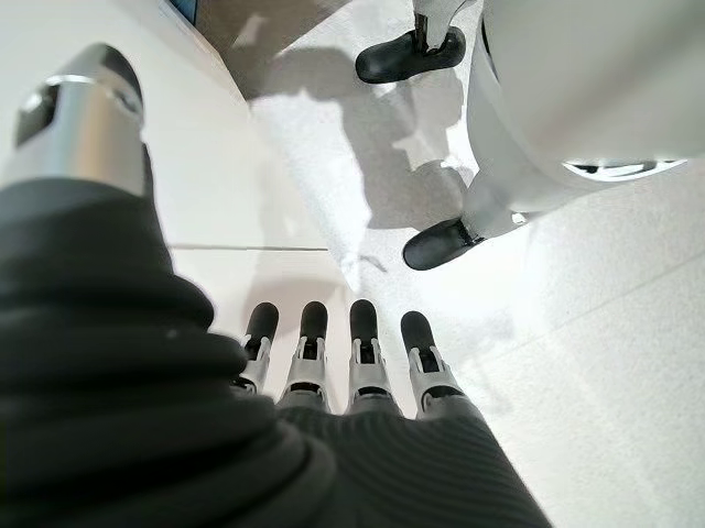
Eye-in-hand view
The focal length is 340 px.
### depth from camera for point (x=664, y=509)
Close to 21 in.

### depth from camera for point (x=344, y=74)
Close to 26 in.

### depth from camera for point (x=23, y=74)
Close to 7 in.

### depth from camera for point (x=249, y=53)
Close to 27 in.

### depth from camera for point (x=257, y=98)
Close to 26 in.

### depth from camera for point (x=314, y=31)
Close to 26 in.

